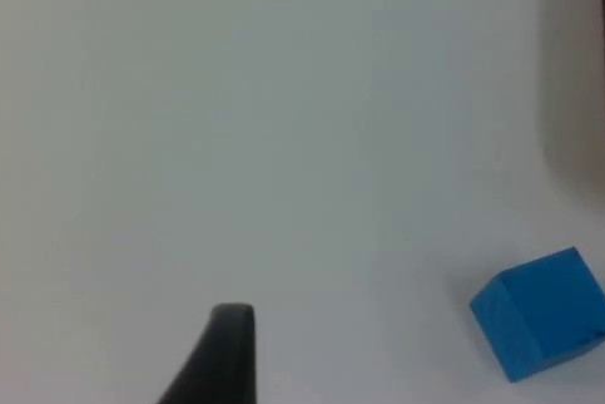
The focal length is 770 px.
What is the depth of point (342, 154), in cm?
49.2
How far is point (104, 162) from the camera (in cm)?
47.1
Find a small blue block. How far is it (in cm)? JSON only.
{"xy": [542, 313], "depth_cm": 39.9}
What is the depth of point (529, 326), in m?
0.394
